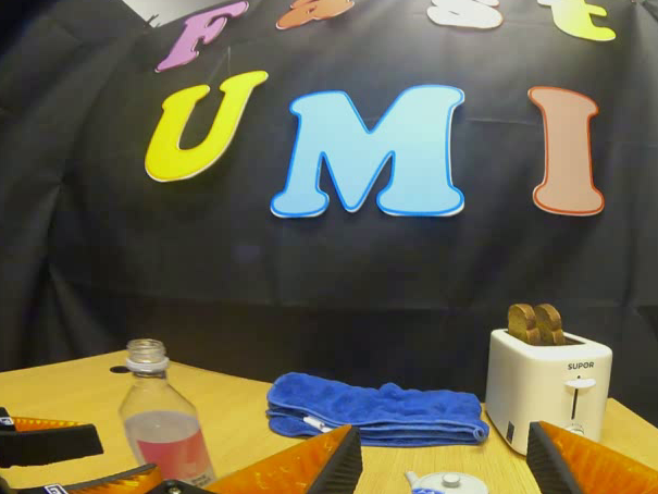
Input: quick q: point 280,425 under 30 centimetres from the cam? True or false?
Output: False
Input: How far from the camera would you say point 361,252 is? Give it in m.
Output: 0.595 metres
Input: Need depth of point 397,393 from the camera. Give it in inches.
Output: 20.1 inches
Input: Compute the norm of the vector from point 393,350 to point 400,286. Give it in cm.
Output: 12.9 centimetres
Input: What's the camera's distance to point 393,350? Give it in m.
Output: 0.572 metres
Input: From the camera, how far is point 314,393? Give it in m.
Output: 0.510 metres
